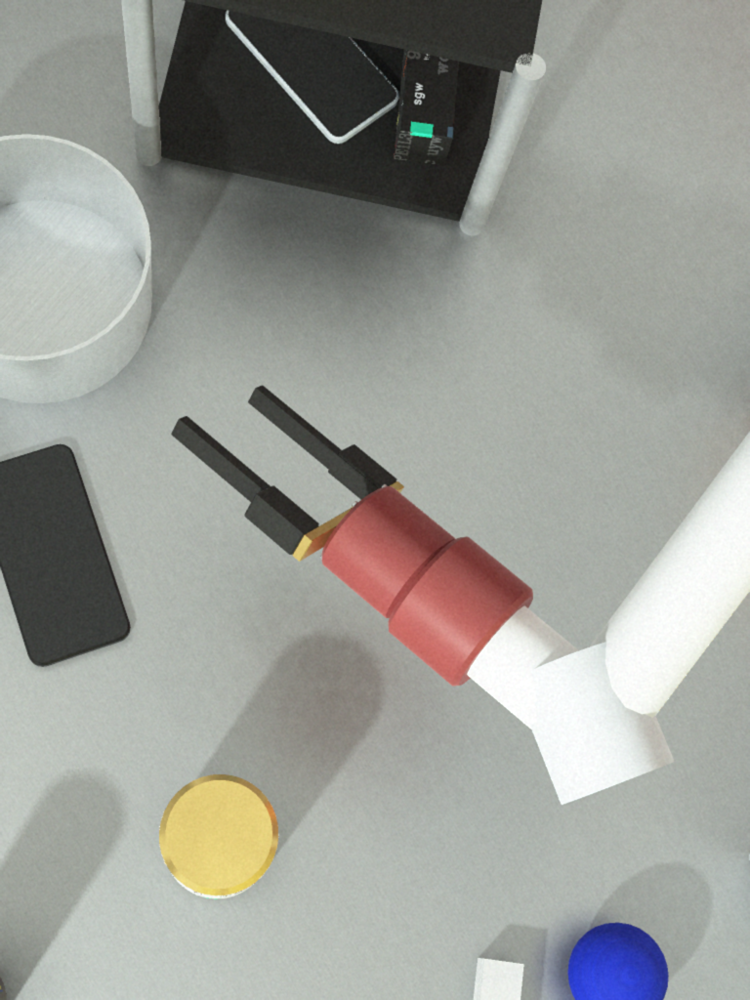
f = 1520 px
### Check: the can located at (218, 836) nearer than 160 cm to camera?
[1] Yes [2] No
1

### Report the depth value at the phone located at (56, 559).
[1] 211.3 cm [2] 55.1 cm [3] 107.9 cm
3

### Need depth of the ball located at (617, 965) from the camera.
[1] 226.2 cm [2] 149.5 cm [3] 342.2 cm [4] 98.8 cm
4

